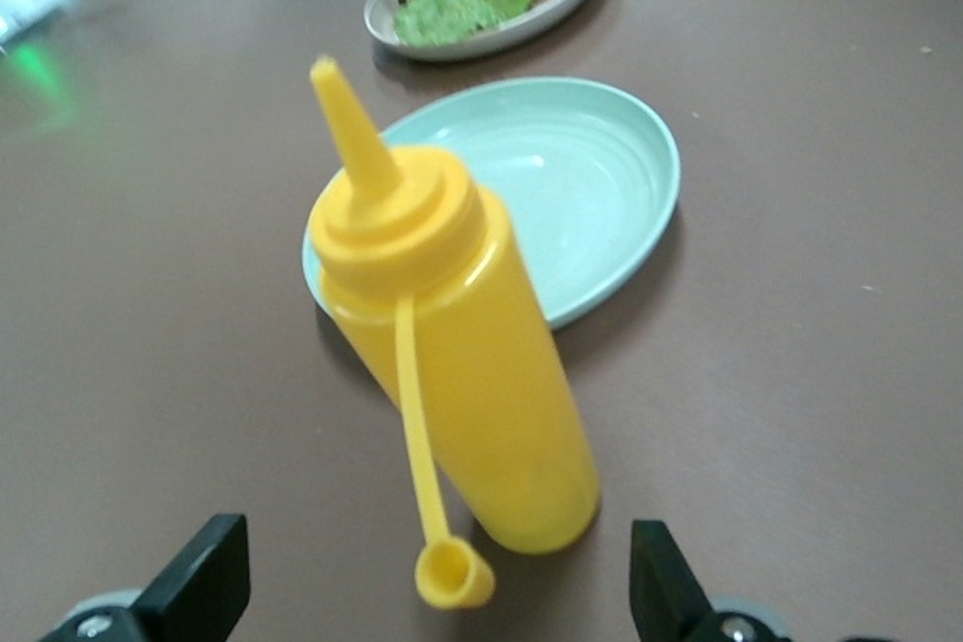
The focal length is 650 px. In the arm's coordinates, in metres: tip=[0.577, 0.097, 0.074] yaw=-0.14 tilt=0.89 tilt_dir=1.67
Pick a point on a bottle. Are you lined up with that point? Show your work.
Bottle: pixel (453, 346)
Spot straight below the gripper: (523, 621)
Gap right in the image ≈ 0.017 m (as if seen from straight overhead; perspective puts the point's pixel left of the landing spot)
Gap up in the image ≈ 0.022 m
Image right, in the arm's axes = (cos(yaw), sin(yaw)) = (cos(-0.14), sin(-0.14)) = (0.990, -0.140)
Image up, in the arm's axes = (-sin(yaw), cos(yaw)) = (0.140, 0.990)
Move = gap right × image right + gap up × image up = 0.017 × (0.990, -0.140) + 0.022 × (0.140, 0.990) = (0.020, 0.019) m
New position = tip + move = (0.577, 0.097) + (0.020, 0.019) = (0.597, 0.116) m
Length of the move = √(0.020² + 0.019²) = 0.028 m
Lined up (within 0.02 m)? 0.028 ≥ 0.02, so no
